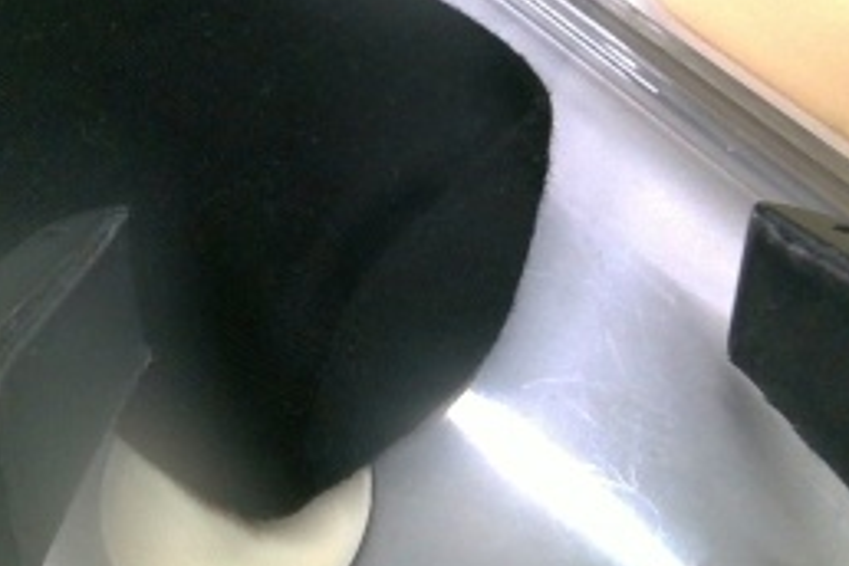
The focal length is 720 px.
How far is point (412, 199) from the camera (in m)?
0.10
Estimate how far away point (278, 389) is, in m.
0.09
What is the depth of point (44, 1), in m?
0.13
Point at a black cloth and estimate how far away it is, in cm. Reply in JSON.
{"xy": [83, 44], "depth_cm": 12.2}
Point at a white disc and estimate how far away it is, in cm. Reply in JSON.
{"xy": [185, 551], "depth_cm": 9.0}
